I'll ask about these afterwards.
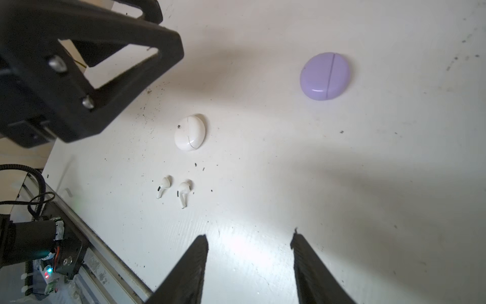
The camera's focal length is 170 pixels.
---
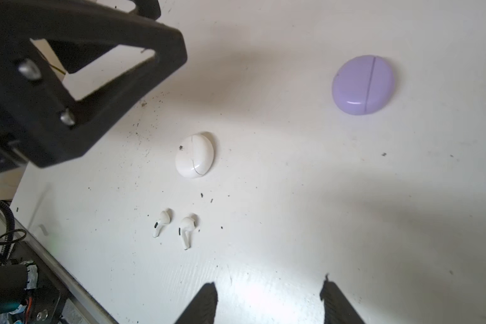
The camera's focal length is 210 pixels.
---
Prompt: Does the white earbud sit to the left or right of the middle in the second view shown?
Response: left

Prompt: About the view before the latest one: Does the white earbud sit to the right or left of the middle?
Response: left

